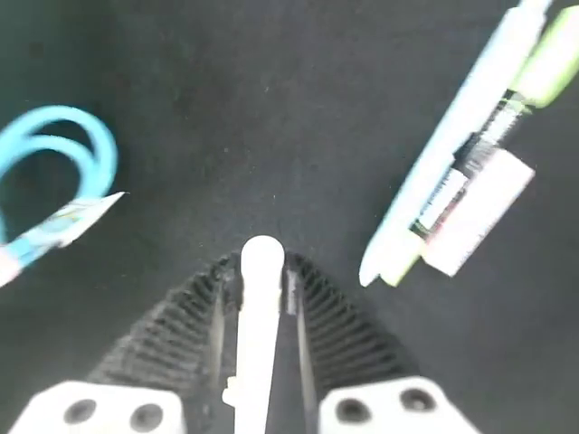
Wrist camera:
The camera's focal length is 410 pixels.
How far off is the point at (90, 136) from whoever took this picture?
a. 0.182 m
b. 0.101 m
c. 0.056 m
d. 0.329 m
a. 0.182 m
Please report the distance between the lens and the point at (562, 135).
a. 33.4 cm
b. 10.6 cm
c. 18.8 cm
c. 18.8 cm
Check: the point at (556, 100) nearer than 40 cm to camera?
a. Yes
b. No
a. Yes
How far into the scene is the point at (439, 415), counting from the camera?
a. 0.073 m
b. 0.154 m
a. 0.073 m
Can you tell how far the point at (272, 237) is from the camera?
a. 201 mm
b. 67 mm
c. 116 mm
a. 201 mm
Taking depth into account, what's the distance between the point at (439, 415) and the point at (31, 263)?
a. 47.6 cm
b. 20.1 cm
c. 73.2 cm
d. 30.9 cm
b. 20.1 cm
